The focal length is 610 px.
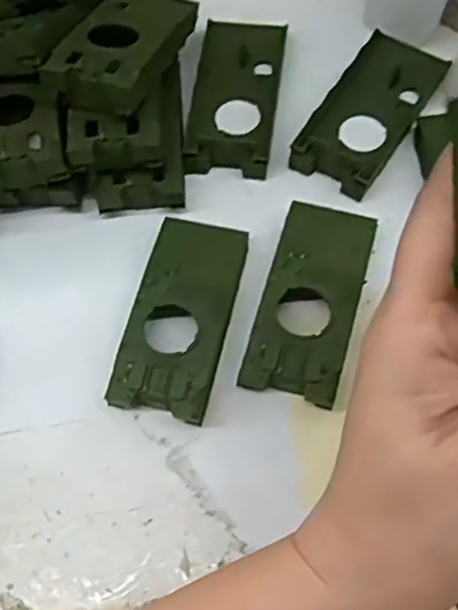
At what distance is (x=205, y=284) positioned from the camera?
0.300 m

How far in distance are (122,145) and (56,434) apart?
0.145 m

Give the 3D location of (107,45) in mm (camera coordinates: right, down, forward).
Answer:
(-60, -125, 320)

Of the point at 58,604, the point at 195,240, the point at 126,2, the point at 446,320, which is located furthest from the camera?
the point at 126,2

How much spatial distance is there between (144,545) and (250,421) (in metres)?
0.076

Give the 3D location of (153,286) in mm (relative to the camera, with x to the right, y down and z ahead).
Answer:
(-37, -8, 302)

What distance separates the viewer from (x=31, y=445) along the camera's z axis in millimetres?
283

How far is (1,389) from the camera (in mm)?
295

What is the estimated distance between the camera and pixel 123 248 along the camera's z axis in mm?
327

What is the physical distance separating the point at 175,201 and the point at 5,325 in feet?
0.362

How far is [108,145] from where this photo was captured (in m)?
0.311

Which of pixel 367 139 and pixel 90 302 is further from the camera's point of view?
pixel 367 139

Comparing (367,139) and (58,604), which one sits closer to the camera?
(58,604)

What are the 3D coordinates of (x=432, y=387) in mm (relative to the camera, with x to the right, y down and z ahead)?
(54, 23, 164)

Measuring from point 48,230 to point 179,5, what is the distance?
146 mm

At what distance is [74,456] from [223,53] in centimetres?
24.9

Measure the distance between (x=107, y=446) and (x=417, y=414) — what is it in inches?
6.63

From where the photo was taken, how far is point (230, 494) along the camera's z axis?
273 millimetres

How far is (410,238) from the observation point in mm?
173

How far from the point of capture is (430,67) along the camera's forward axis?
0.376m

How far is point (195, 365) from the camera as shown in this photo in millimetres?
281

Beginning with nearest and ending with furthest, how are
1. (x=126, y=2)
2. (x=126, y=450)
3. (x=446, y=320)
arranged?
(x=446, y=320) → (x=126, y=450) → (x=126, y=2)
